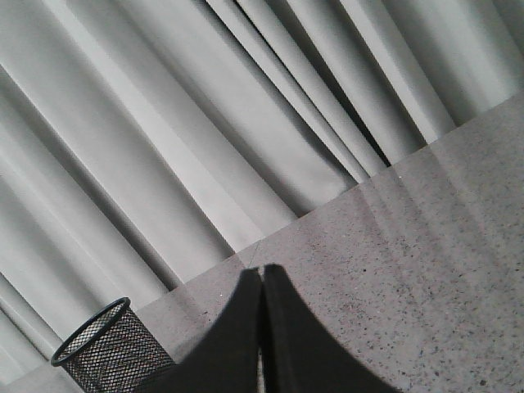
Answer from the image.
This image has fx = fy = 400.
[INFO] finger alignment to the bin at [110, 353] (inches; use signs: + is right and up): -5.8, -8.5
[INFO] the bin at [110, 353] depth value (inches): 15.3
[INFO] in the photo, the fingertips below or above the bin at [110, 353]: above
